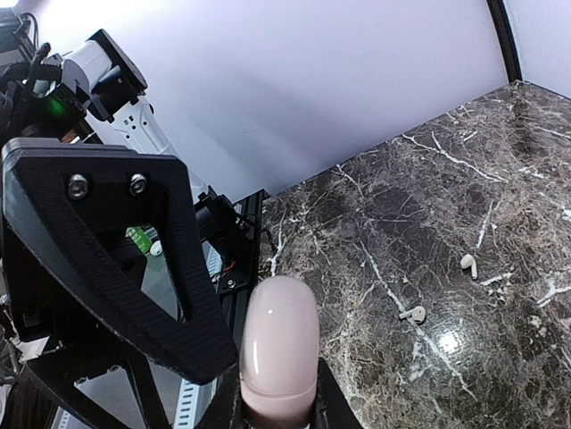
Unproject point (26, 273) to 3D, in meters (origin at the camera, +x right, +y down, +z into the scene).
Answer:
(-0.094, 0.022, 0.086)

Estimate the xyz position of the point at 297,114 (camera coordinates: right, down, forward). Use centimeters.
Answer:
(4.5, -22.0, 64.7)

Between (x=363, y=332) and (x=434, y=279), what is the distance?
106 mm

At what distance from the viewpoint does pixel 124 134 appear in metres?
0.409

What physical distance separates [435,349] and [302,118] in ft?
1.749

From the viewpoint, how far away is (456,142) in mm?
491

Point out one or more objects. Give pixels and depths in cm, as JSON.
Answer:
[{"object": "pale pink case", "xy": [280, 344], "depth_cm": 6.8}, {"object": "marble table", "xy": [500, 180], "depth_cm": 37.1}]

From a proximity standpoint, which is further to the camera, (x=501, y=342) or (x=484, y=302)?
(x=484, y=302)

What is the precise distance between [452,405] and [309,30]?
0.651 metres

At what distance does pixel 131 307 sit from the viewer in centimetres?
6.5

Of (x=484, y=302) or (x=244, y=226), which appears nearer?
(x=484, y=302)

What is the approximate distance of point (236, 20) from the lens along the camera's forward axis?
1.739ft

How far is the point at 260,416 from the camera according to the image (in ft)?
0.213

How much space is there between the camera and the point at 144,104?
40.6 centimetres

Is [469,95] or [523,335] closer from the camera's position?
[523,335]

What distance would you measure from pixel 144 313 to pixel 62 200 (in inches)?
1.45

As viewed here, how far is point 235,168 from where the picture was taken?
716 millimetres

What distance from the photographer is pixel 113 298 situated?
0.063 m
